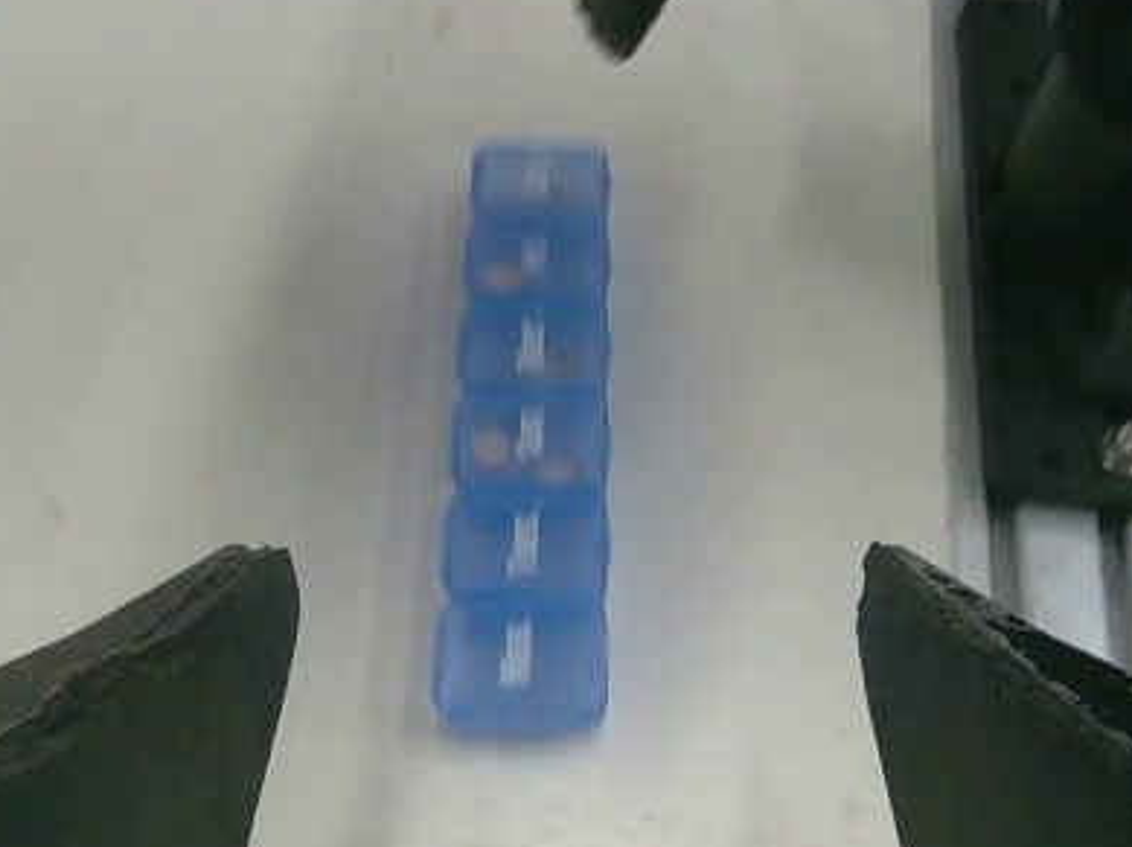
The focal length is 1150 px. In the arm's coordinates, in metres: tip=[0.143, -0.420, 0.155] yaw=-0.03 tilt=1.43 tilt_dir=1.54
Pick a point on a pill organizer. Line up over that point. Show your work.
Pill organizer: at (519, 665)
Where the gripper would land: (564, 821)
Gap right in the image ≈ -0.011 m
Gap up in the image ≈ 0.029 m
Image right, in the arm's axes = (cos(yaw), sin(yaw)) = (cos(-0.03), sin(-0.03)) = (1.000, -0.030)
Image up, in the arm's axes = (-sin(yaw), cos(yaw)) = (0.030, 1.000)
Move = gap right × image right + gap up × image up = -0.011 × (1.000, -0.030) + 0.029 × (0.030, 1.000) = (-0.010, 0.029) m
Target = tip + move = (0.143, -0.420) + (-0.010, 0.029) = (0.133, -0.391) m
Distance to move = √((-0.010)² + 0.029²) = 0.031 m
Lined up already (within 0.02 m)? 0.031 ≥ 0.02, so no
